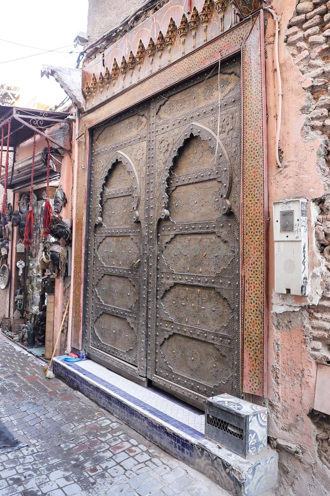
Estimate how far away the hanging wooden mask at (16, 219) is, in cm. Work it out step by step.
Endpoints: (17, 210), (14, 226)
Real size ≈ 35.4 cm
Apparent size = √((17 - 14)² + (226 - 210)²) = 16 px
Focal length ≈ 360 px
Distance from the camera = focal length × real size / apparent size = 360 × 35.4 / 16 = 796.5 cm
